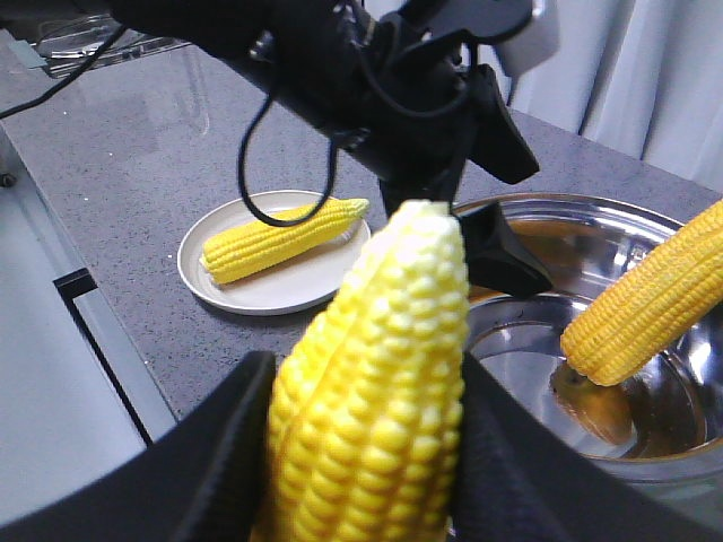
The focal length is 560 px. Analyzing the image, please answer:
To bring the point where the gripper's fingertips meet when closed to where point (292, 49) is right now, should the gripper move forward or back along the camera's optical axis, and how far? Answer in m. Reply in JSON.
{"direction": "forward", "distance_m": 0.118}

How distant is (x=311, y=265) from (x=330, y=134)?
0.309 meters

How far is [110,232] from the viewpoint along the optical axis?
63.9 cm

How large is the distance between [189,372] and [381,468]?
1.365 feet

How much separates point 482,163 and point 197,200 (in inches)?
17.53

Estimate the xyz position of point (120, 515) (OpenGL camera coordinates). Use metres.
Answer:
(-0.027, -0.029, -0.061)

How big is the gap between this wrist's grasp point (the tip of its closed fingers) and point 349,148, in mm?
174

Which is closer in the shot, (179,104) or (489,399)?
(489,399)

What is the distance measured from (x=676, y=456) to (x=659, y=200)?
0.451 meters

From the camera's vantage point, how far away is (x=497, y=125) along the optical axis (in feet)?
0.987

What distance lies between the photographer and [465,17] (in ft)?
0.790

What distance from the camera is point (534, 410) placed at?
1.345ft

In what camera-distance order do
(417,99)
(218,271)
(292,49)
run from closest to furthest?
(292,49), (417,99), (218,271)

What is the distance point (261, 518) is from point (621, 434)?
0.355 metres

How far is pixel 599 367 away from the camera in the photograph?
14.79 inches

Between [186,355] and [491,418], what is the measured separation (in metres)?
0.440

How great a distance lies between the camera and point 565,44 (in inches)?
28.74

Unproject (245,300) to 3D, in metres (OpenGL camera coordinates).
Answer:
(-0.113, -0.051, -0.530)

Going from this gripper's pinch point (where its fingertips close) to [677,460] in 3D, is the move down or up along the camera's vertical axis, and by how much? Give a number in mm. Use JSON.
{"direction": "down", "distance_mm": 70}

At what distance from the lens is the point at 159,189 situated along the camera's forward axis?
0.707 metres

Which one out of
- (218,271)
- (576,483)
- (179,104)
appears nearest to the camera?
(576,483)

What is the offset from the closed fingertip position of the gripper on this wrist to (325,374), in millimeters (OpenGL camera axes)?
(-7, 8, 22)

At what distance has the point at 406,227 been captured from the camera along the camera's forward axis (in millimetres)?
96

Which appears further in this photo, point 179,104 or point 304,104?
point 179,104

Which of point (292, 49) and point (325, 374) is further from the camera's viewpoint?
point (292, 49)

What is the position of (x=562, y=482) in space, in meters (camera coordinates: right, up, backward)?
(0.025, -0.030, -0.072)

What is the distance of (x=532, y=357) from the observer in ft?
1.446
